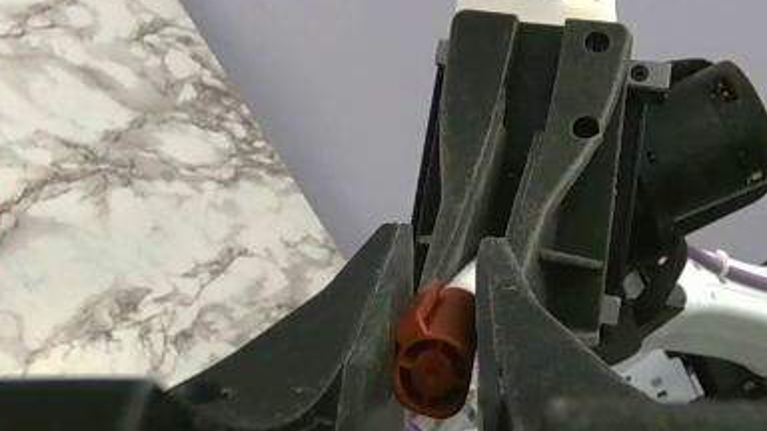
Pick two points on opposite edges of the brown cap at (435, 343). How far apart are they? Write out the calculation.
Real size ≈ 2.1 cm
Endpoints: (432, 415), (438, 282)
Apparent size = sqrt((438 - 432)^2 + (415 - 282)^2) = 133 px
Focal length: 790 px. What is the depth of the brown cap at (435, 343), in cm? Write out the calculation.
Distance from the camera = focal length * real size / apparent size = 790 * 2.1 / 133 = 12.5 cm
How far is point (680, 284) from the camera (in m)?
0.415
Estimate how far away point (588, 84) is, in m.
0.237
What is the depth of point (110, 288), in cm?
63.2
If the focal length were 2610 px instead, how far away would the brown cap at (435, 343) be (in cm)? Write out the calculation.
Distance from the camera = focal length * real size / apparent size = 2610 * 2.1 / 133 = 41.2 cm
